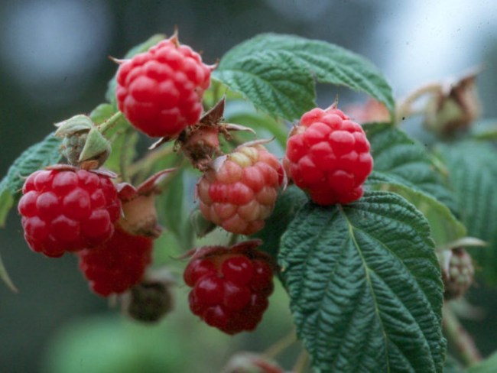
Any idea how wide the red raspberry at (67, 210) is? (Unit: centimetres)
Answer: Around 1.8 cm.
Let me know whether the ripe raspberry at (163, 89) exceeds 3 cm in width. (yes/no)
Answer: No.
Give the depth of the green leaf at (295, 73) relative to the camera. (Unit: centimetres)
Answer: Around 21.7 cm.
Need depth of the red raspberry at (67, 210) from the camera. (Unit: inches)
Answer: Around 7.7 in.
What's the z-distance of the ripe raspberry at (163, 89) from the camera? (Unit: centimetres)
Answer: Around 18.3 cm.
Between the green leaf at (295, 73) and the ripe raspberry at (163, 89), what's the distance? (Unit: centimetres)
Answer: Around 4.2 cm.
